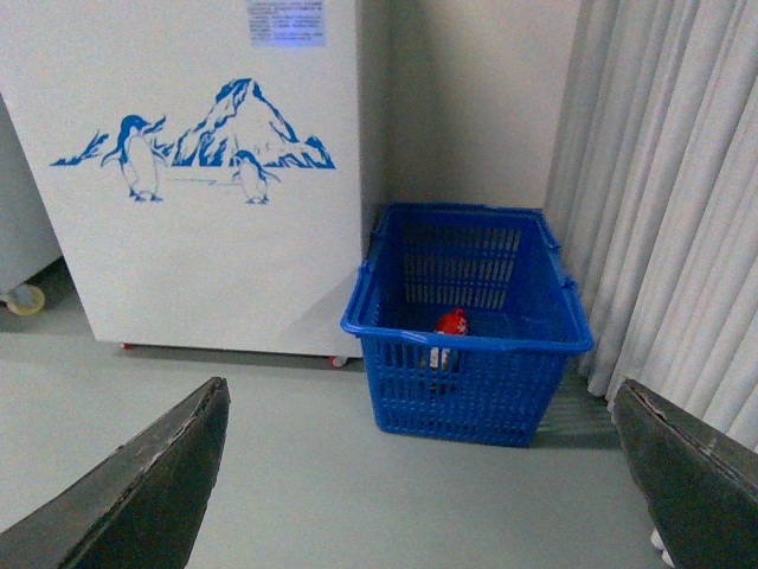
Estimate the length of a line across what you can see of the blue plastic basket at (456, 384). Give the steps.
True size ≈ 32.2 cm
Opposite edges: (344, 312), (590, 334)
Size in the image = √((590 - 344)² + (334 - 312)²) = 247 px
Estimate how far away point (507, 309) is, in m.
1.030
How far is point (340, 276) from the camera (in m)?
0.786
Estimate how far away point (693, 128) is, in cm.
53.9
